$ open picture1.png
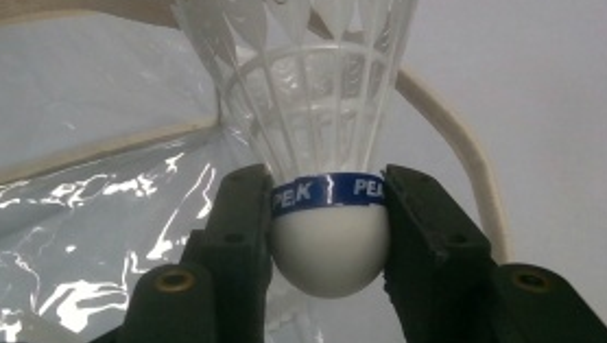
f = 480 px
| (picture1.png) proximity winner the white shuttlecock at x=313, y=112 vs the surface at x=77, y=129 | white shuttlecock at x=313, y=112 |
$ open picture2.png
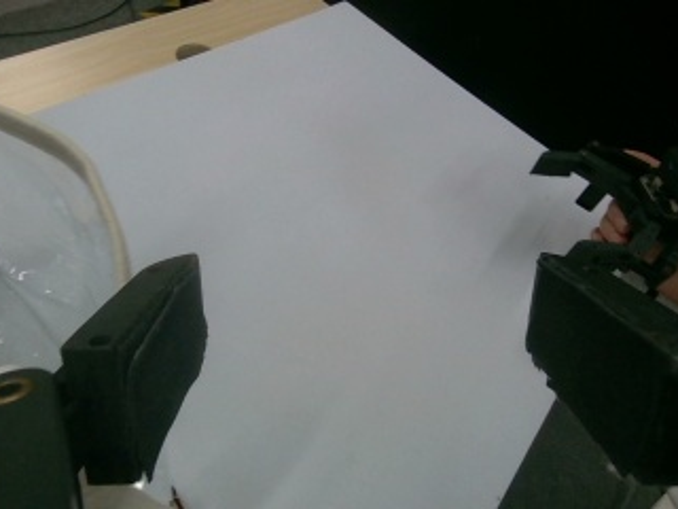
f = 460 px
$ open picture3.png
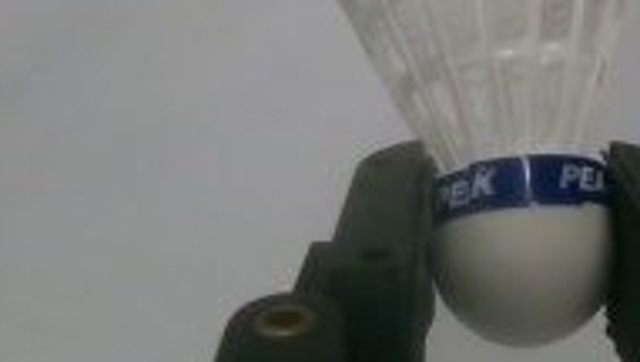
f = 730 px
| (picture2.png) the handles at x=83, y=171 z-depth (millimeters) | 141 |
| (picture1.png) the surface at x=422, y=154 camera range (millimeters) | 418 |
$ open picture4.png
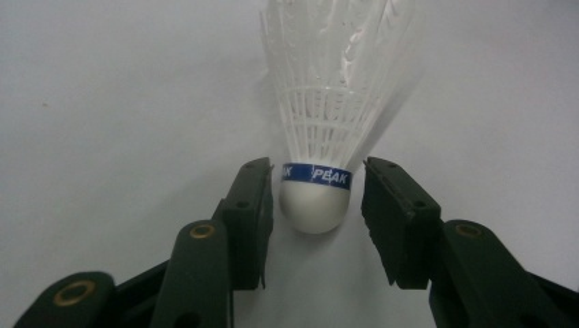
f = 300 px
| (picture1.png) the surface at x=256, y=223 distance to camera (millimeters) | 79 |
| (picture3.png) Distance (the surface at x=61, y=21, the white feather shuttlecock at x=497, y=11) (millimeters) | 261 |
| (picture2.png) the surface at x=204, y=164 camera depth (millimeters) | 422 |
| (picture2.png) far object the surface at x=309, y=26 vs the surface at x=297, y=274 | surface at x=309, y=26 |
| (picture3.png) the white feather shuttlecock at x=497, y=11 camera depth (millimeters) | 78 |
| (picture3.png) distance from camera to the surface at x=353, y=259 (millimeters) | 76 |
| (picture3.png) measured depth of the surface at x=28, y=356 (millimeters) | 268 |
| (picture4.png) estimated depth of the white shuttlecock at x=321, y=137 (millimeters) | 87 |
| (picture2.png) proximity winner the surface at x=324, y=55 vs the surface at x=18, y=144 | surface at x=18, y=144 |
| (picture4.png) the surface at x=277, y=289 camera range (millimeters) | 110 |
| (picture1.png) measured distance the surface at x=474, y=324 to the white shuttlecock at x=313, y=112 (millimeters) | 43 |
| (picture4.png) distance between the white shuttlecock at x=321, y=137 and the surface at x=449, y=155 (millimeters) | 88 |
